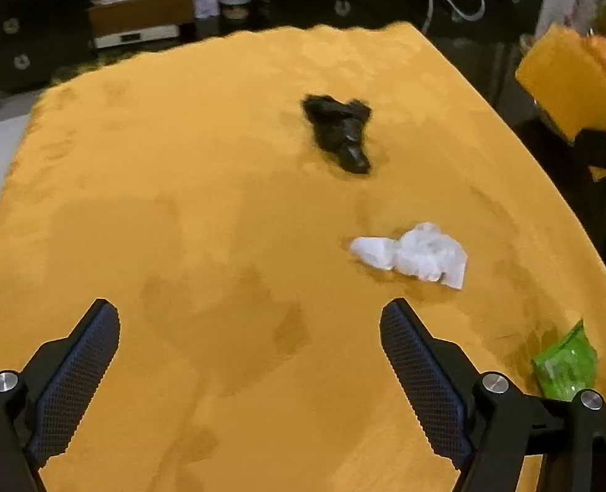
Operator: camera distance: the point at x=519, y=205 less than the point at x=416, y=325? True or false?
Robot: False
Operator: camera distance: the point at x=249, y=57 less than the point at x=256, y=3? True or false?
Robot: True
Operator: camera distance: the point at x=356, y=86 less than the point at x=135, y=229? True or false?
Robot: False
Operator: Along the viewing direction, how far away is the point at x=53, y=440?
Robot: About 6.2 centimeters.
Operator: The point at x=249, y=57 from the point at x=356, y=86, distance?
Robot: Somewhere around 14.2 centimeters.
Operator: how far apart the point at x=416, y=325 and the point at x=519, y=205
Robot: ~26.3 centimeters
